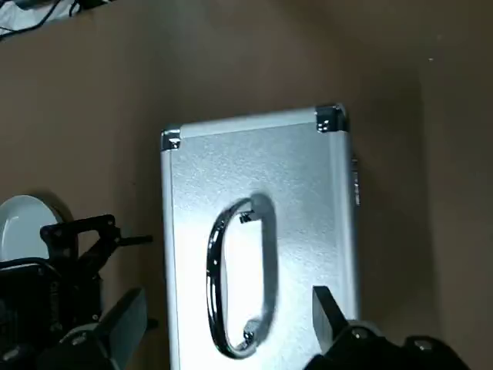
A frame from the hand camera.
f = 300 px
Teleop check — nudging the hand 0.1 meters forward, would it still be short of the metal handle at [247, 347]? Answer yes or no.
Answer: no
Identify whether the end effector should move up or down in the wrist image to point at the metal handle at [247, 347].
Answer: down
